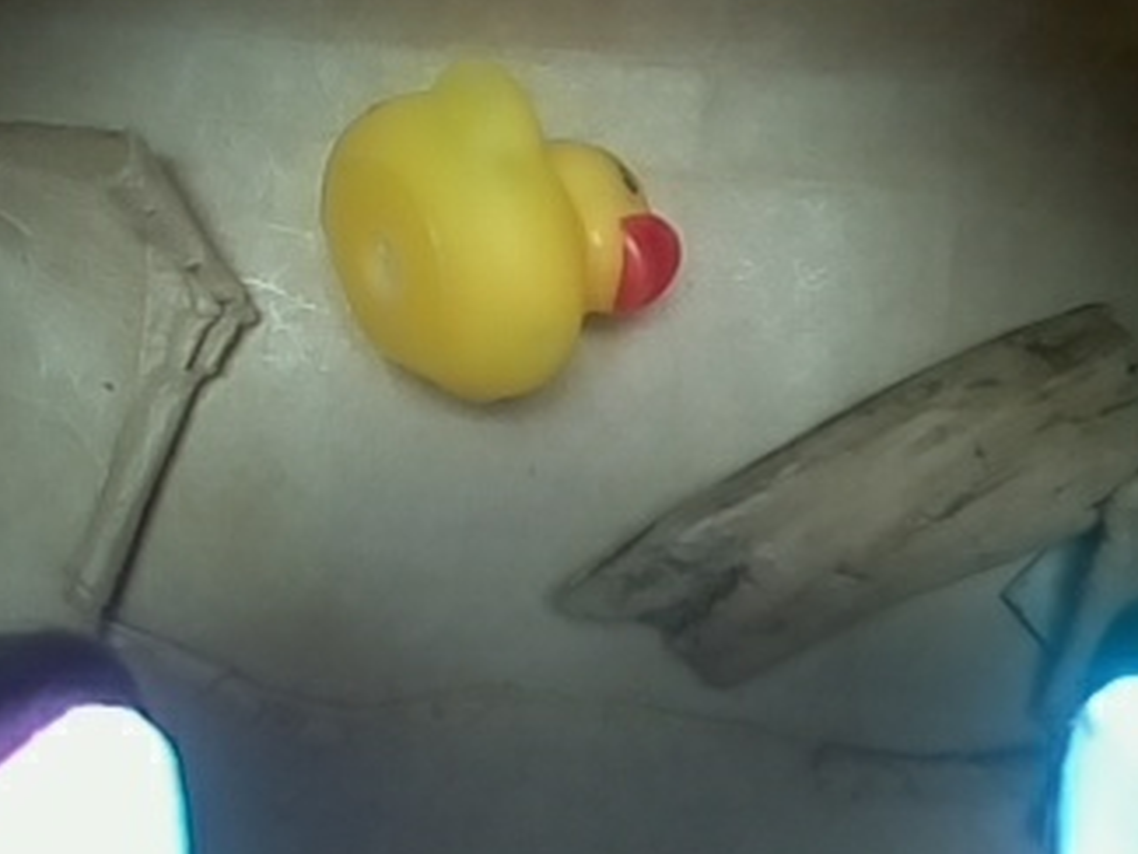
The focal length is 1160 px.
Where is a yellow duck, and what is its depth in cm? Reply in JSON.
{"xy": [481, 236], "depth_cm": 10.7}
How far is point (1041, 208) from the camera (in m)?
0.130
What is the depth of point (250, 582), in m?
0.125
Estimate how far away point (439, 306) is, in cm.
10.9
